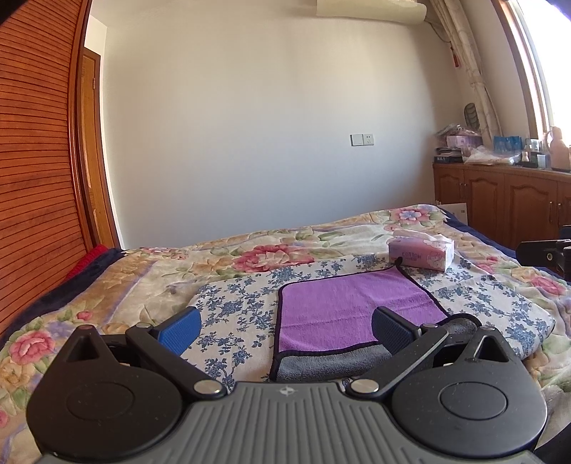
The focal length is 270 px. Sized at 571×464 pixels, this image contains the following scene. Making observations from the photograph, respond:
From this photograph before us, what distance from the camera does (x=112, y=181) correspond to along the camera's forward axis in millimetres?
1625

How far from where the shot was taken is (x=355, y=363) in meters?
0.294

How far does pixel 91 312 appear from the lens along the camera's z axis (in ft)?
1.680

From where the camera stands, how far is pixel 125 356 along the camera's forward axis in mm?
82

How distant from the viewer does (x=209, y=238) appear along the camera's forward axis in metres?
1.796

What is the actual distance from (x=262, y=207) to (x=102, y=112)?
147.6 cm

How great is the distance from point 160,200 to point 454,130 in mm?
2116

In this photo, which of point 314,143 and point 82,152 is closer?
point 82,152

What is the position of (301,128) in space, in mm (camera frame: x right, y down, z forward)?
(88, -779, 1628)

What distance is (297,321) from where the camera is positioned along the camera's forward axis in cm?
42.7

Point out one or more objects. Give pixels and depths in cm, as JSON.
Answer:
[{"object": "pink tissue box", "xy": [421, 252], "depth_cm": 54.7}, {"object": "blue flowery cloth", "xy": [242, 306], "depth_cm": 51.6}, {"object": "bed", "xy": [106, 285], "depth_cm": 63.1}, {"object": "purple towel", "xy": [350, 306], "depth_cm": 44.7}]

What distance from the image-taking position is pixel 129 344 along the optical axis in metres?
0.081

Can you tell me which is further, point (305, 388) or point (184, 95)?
point (184, 95)

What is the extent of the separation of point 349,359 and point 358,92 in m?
1.793

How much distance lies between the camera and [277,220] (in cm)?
179.2

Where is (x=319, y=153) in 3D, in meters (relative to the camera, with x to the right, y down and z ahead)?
(0.210, -0.623, 1.681)

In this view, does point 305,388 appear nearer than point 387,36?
Yes

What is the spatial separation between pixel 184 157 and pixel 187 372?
1817mm
